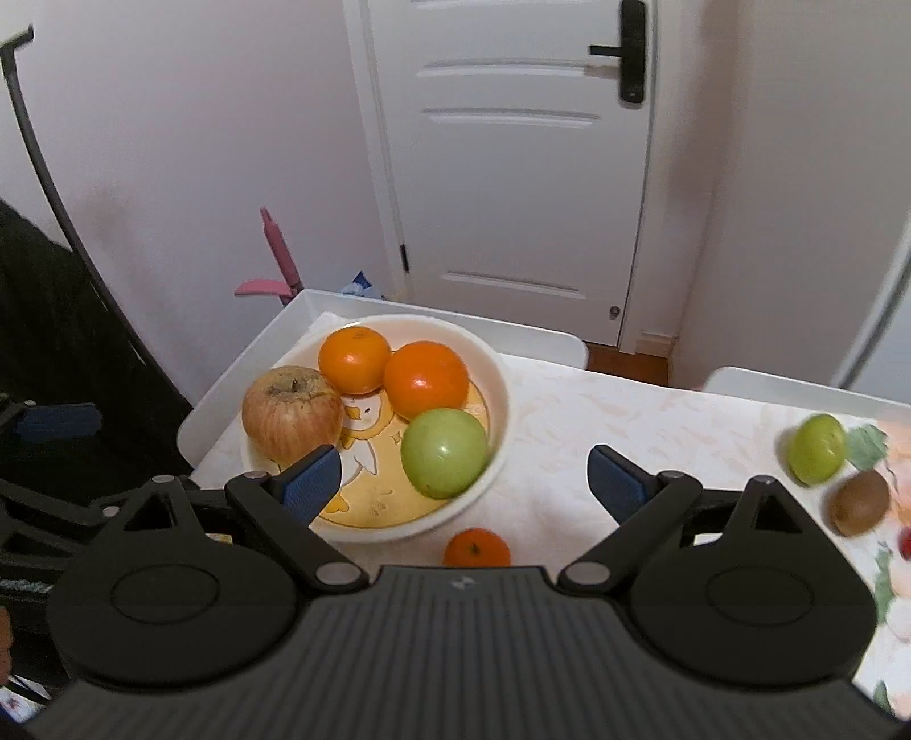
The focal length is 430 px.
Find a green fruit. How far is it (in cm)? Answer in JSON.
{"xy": [444, 443], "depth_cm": 24.2}
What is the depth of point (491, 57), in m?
0.896
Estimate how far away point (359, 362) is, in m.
0.309
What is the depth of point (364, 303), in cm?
37.6
